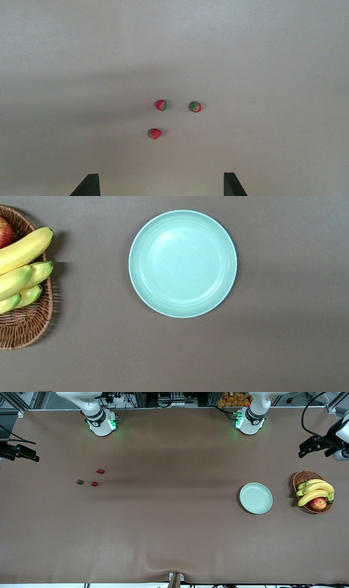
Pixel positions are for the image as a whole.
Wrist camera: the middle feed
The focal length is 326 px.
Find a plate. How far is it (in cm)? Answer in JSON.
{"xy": [183, 263], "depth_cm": 60.9}
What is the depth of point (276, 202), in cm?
58.9
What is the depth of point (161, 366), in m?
0.659
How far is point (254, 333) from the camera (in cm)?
63.7
